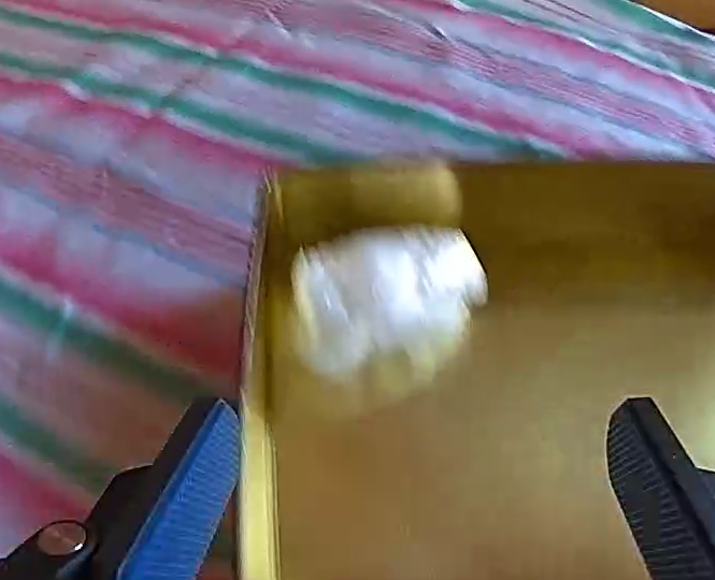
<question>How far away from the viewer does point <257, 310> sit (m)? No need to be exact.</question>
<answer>0.20 metres.</answer>
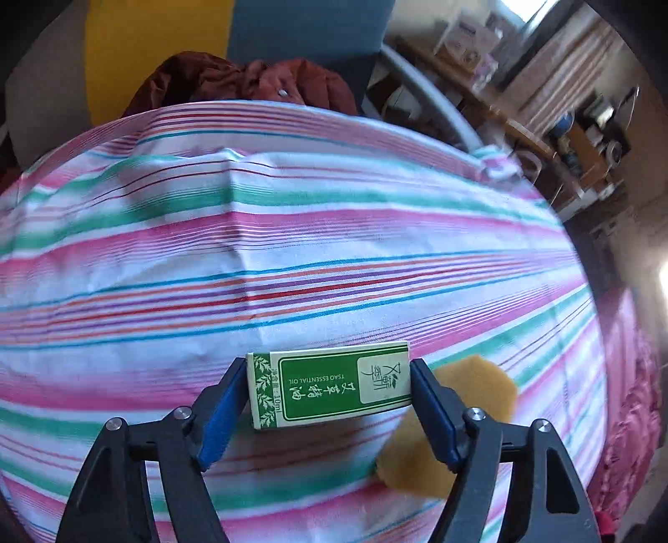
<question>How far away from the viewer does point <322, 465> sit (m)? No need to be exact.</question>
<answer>0.12 metres.</answer>
